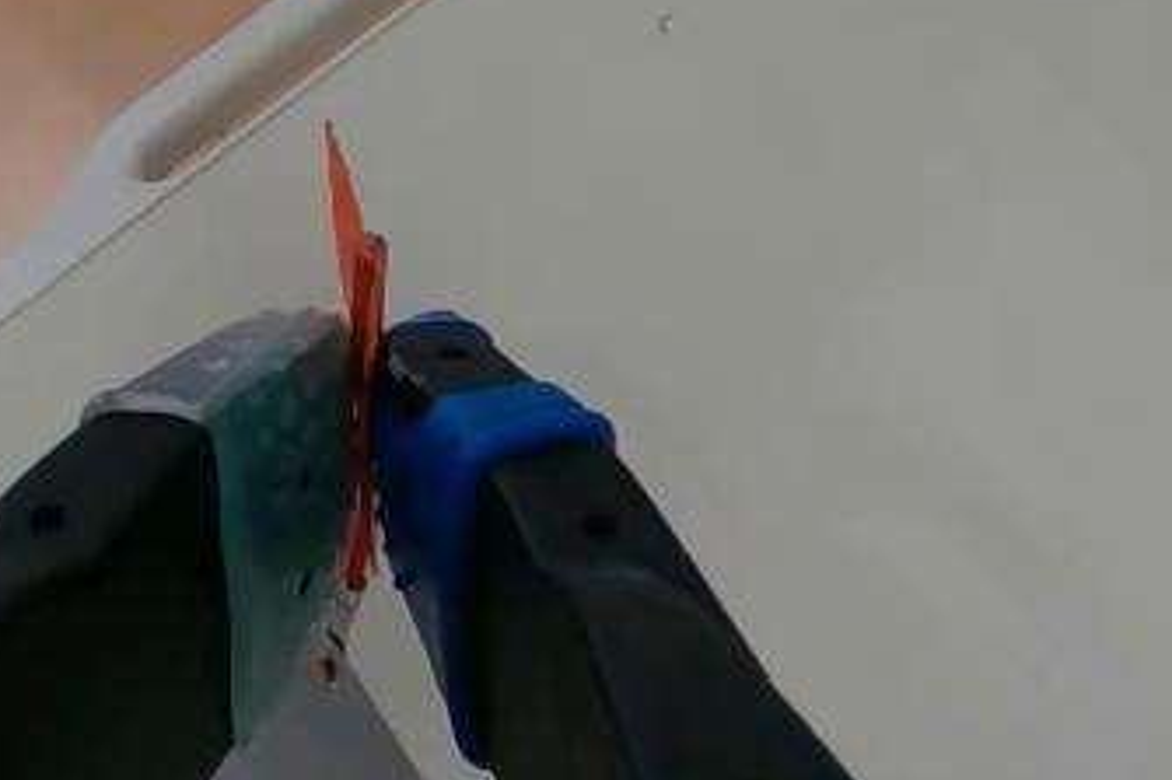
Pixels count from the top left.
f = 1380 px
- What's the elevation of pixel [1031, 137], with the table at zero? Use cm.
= 0.0
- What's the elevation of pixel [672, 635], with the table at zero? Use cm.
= 17.7
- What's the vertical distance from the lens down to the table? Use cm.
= 25.4
